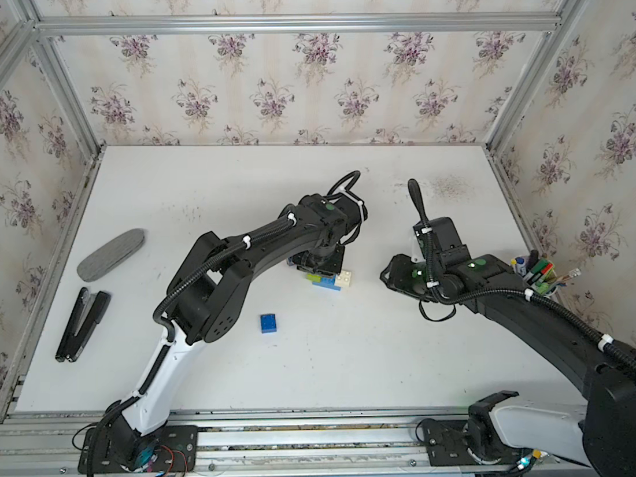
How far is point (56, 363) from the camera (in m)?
0.824
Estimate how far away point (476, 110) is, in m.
1.184
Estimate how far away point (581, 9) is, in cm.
92.4
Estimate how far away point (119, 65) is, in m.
1.052
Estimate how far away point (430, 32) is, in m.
1.021
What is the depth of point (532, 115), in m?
1.117
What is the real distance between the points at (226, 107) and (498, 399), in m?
0.892
